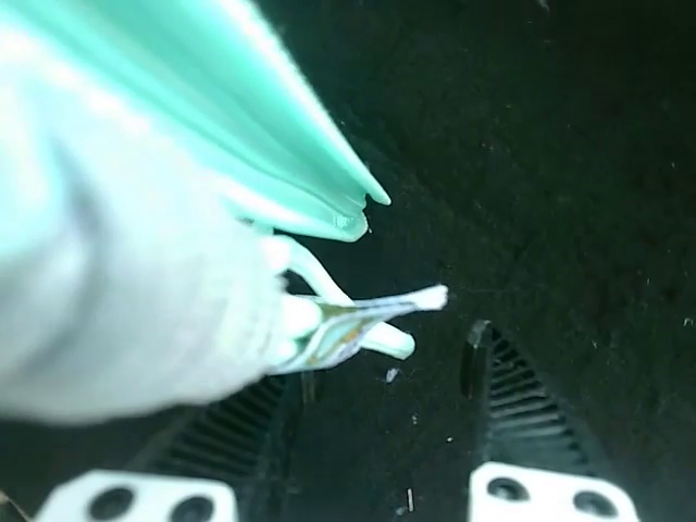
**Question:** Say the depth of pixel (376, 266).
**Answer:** It's about 206 mm away.

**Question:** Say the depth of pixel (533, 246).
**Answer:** It's about 203 mm away.

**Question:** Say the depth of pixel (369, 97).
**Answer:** It's about 214 mm away.

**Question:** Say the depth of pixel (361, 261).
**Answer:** It's about 206 mm away.

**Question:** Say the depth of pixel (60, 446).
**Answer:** It's about 204 mm away.

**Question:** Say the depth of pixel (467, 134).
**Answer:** It's about 210 mm away.

